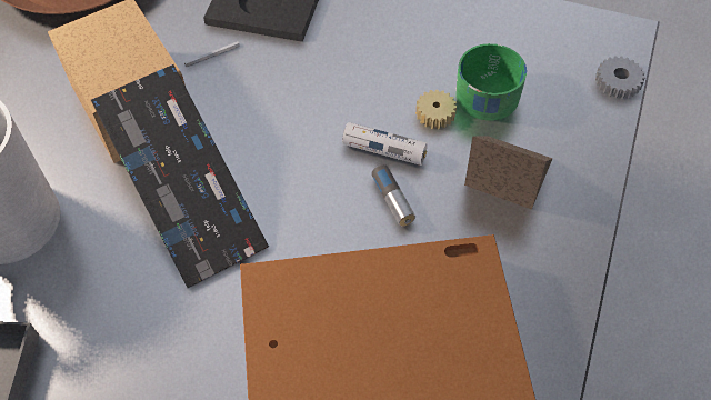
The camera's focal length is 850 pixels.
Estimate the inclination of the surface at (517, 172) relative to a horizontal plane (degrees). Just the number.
90

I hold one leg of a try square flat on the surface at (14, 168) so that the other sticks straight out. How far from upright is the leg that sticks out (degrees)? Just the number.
90

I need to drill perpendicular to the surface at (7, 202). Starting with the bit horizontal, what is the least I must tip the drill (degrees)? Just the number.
0

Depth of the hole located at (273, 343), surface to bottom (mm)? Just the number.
3

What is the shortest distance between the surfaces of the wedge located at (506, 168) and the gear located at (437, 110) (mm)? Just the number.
31

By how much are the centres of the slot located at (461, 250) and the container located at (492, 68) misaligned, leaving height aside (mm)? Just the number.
170

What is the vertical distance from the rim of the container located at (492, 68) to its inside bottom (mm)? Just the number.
30

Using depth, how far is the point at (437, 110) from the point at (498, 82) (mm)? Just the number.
65

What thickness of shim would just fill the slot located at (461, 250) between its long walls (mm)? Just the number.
9

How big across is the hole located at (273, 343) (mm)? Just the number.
6

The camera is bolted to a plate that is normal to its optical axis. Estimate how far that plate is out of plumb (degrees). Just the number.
57

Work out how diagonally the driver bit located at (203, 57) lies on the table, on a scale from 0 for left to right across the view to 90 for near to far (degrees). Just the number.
28

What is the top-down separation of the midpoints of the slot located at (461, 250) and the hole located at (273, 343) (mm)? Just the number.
145

